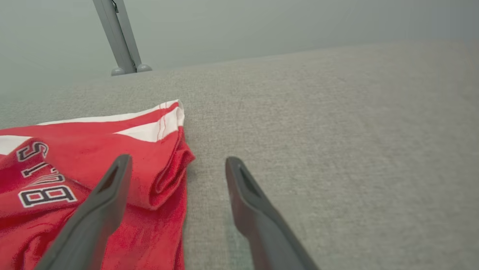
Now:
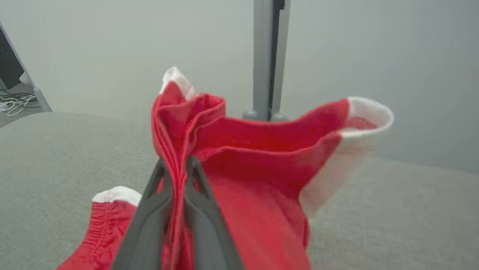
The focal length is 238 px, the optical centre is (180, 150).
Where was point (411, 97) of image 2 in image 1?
[235, 21]
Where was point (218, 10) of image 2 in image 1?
out of view
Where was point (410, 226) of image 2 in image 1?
[197, 94]
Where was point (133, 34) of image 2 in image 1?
out of view
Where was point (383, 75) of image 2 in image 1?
[208, 6]
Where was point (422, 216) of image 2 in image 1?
[209, 85]
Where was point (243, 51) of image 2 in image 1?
[85, 7]
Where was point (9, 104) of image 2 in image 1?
out of view
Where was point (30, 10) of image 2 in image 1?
out of view
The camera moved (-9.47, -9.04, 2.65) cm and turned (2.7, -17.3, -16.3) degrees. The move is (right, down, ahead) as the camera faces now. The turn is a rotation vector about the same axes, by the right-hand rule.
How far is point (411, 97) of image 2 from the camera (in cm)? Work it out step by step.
In image 1: (235, 21)
Lens distortion: too large to triangulate
Depth ≈ 41.6 cm
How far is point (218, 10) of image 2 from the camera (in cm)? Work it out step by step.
In image 1: out of view, so can't triangulate
Depth ≈ 49.6 cm
